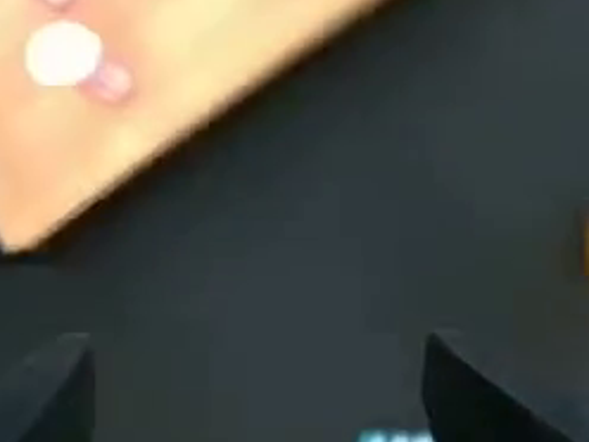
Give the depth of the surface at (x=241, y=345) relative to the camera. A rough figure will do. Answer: 404 millimetres
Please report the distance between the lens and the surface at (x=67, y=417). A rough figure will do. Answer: 86 millimetres
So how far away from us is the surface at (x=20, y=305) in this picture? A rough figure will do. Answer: 425 millimetres
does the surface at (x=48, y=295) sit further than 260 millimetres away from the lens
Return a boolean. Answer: True
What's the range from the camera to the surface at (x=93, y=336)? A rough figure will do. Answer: 417 millimetres
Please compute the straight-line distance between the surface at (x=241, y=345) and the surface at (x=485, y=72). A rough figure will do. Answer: 184 millimetres
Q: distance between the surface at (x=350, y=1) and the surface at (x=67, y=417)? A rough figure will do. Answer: 307 millimetres
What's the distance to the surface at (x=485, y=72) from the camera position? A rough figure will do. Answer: 393 millimetres
